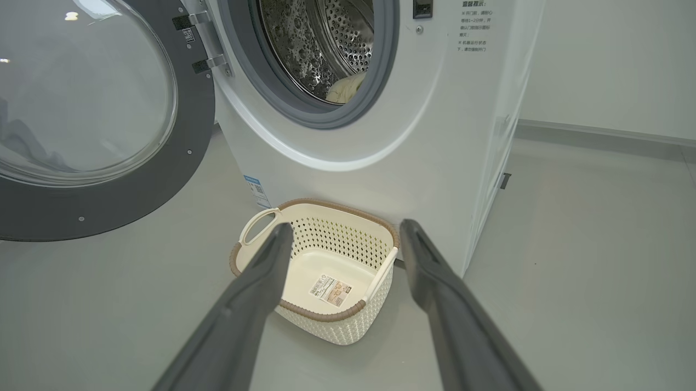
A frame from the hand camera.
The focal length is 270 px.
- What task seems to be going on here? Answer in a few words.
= Unloading or loading laundry
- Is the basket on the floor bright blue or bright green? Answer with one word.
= Neither
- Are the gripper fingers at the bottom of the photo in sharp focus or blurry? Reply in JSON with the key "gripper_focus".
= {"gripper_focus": "blurry"}
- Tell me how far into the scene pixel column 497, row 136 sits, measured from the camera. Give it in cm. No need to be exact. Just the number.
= 35
